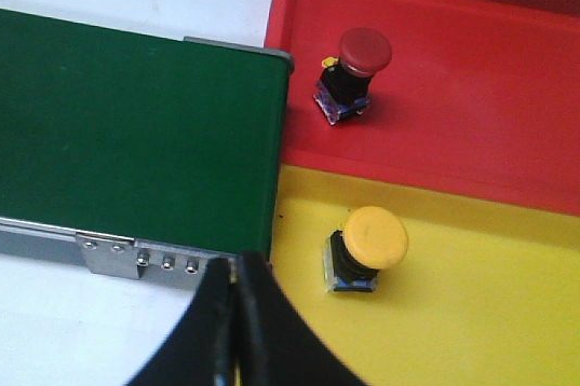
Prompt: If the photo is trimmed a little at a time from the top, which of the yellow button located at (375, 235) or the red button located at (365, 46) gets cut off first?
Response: the red button

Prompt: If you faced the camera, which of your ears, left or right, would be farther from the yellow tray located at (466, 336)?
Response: right

